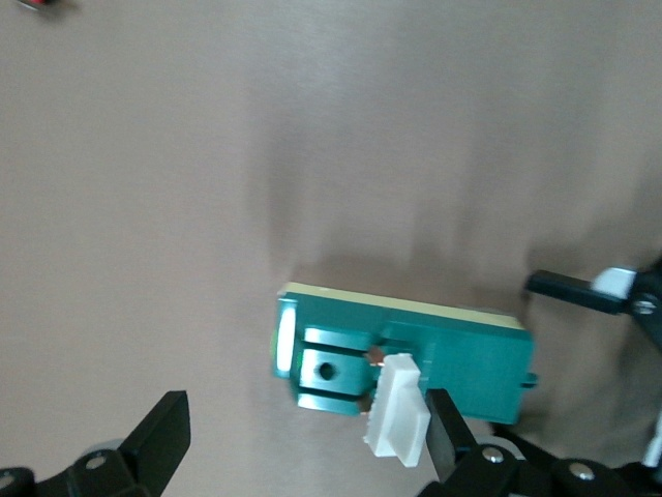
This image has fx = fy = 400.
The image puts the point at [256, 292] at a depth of twenty-two centimetres.
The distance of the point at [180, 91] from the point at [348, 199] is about ten centimetres.
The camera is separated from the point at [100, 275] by twenty-three centimetres.
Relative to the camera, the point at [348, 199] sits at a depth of twenty centimetres.
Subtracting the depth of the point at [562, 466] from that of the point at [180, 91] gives ten centimetres.
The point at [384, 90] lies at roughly nineteen centimetres from the camera.
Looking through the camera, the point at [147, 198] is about twenty-one centimetres away.
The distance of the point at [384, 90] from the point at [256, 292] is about twelve centimetres.
